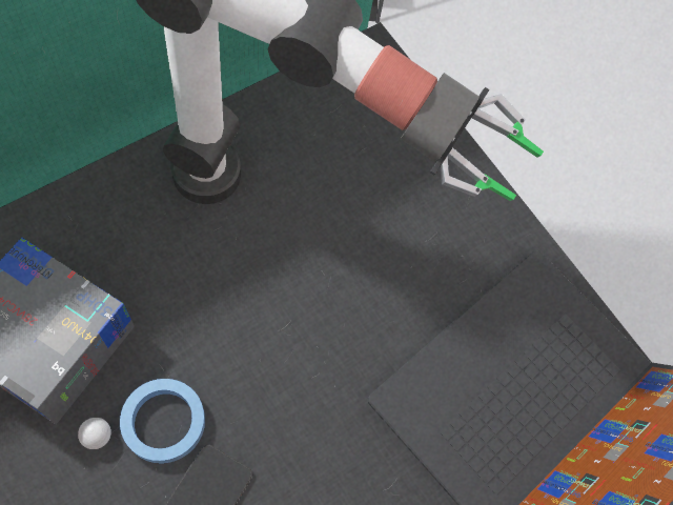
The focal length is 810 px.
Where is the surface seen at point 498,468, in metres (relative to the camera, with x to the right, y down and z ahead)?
(0.219, 0.291, 1.083)

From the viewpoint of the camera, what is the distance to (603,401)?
1132 mm

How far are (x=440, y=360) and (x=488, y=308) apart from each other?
4.29 inches

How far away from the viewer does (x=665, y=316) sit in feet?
6.991

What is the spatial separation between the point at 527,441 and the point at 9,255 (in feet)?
2.378

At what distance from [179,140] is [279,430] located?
1.341 feet

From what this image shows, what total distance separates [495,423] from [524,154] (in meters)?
1.327

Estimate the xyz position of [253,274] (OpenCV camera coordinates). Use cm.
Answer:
(-11.9, 3.1, 117.4)

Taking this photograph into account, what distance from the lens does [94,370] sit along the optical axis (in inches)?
42.66

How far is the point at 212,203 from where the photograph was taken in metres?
1.212

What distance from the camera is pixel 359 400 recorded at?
111.6 centimetres

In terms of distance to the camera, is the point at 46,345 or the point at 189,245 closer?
the point at 46,345

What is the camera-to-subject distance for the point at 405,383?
111.8 cm

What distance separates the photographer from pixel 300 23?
84.2cm

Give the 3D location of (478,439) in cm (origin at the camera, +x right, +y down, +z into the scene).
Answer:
(19.4, 25.4, 109.6)

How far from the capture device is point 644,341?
209.8cm

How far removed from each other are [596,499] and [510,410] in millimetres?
177

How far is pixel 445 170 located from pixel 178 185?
46.9 centimetres

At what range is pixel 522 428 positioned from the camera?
3.633 feet
